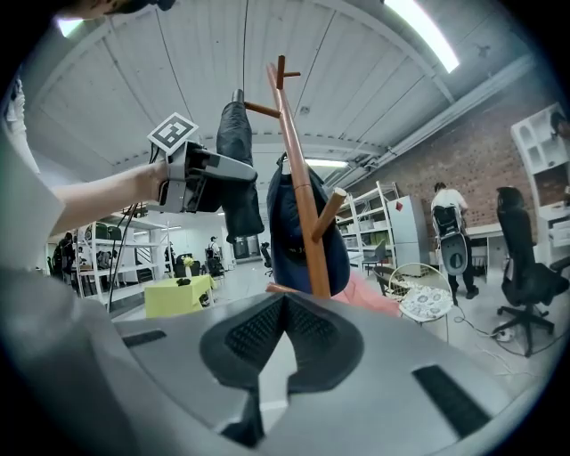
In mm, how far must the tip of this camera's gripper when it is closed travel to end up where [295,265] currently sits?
118

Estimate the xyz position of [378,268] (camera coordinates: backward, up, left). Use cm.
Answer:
(-114.8, -42.2, -91.4)

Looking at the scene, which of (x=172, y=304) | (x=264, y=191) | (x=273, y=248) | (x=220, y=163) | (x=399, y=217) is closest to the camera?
(x=220, y=163)

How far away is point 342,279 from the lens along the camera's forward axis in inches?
7.81

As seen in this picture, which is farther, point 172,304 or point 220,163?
point 172,304

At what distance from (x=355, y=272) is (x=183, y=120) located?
1.332 m

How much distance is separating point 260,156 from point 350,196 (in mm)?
2236

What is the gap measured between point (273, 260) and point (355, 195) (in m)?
3.632

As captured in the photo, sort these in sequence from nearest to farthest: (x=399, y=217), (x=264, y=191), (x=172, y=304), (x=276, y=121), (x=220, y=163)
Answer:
(x=220, y=163), (x=172, y=304), (x=276, y=121), (x=399, y=217), (x=264, y=191)

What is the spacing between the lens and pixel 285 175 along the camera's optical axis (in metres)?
0.242

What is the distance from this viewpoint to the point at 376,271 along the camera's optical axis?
1120 millimetres

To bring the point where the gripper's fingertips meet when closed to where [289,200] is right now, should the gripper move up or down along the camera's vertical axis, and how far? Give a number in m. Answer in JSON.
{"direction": "up", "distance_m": 0.097}

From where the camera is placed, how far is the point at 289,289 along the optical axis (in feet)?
0.617

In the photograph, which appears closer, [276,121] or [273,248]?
[273,248]

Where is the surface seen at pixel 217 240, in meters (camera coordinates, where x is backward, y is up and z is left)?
(-3.905, -0.464, 2.122)

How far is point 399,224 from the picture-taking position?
6.321 feet

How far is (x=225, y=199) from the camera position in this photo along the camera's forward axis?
202 millimetres

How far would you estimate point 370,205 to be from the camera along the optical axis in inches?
118.39

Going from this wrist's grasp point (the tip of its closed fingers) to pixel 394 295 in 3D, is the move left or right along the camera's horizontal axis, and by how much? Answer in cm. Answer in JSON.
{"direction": "right", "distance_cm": 88.7}

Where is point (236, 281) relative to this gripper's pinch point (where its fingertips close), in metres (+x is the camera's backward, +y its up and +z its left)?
(-3.271, -1.468, 1.338)

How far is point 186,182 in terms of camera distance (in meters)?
0.163

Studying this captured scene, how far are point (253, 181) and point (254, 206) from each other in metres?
0.039

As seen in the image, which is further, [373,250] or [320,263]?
[373,250]

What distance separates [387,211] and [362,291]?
1977 mm

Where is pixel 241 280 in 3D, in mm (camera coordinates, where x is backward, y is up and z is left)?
(-3405, -1497, 1199)

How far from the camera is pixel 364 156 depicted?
2548 mm

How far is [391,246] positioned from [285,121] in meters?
2.755
